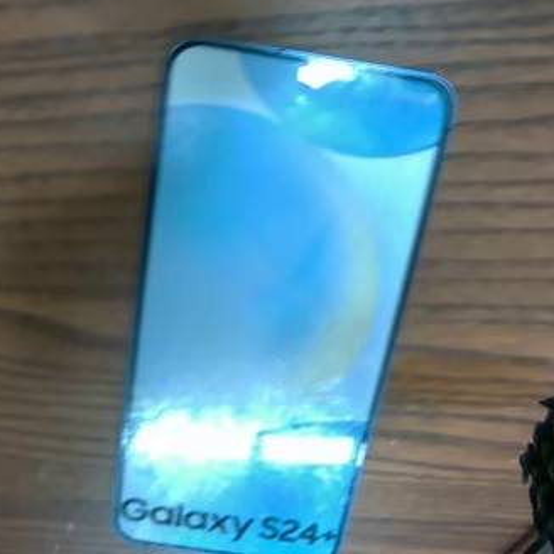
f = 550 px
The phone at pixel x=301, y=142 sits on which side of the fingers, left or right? Right!
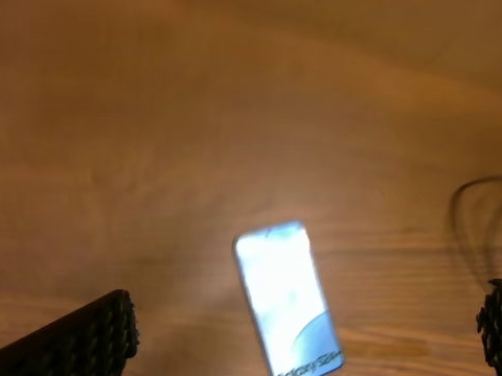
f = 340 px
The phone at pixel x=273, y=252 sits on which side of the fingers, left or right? Left!
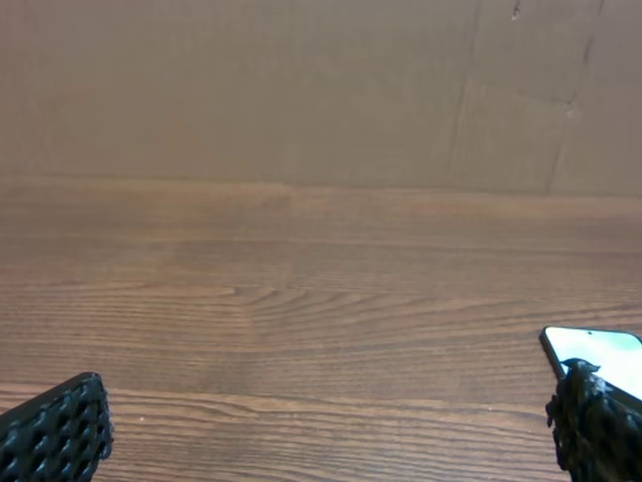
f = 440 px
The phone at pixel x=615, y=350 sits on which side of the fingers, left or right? Right!
